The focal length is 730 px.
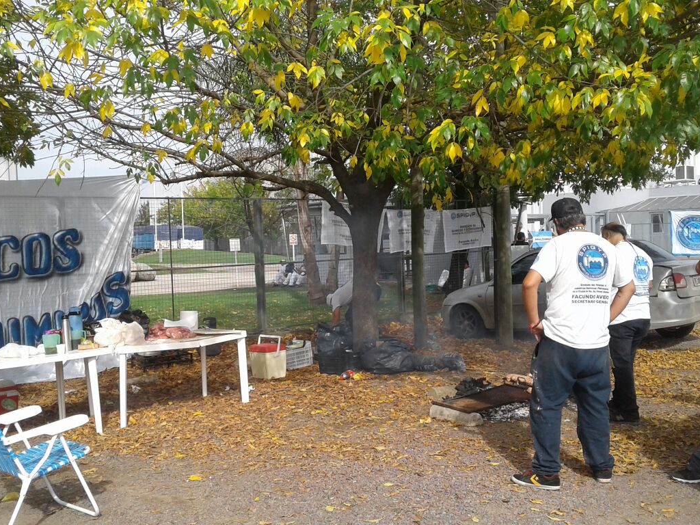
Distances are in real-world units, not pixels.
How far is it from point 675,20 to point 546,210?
30753 mm

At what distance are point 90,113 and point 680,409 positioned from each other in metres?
7.07

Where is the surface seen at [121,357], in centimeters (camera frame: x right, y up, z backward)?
(-209, -86, -666)

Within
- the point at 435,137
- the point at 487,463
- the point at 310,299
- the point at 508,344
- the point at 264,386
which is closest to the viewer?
the point at 487,463

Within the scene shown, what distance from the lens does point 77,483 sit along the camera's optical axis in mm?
5416

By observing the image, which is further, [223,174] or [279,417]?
[223,174]

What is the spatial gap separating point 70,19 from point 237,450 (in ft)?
12.7

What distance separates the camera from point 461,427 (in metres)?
6.47

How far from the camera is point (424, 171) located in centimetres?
771

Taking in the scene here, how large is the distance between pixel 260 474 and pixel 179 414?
208cm

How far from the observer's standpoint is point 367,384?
27.4ft

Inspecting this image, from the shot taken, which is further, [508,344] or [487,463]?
[508,344]

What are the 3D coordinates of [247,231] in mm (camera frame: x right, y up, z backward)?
(-1638, 495, -11633)

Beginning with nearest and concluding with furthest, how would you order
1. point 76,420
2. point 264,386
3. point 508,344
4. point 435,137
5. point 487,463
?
point 76,420 < point 487,463 < point 435,137 < point 264,386 < point 508,344

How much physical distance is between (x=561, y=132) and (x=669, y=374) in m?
3.14

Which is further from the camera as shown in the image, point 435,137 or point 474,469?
point 435,137

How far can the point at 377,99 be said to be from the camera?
874 cm

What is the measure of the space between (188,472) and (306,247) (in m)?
7.48

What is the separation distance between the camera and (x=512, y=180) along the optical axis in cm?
860

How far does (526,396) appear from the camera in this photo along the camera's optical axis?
6977 millimetres

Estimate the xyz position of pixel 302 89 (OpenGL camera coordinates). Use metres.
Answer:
(-0.57, 2.07, -8.78)

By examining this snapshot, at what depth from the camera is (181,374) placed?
367 inches

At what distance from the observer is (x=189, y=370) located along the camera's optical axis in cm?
963
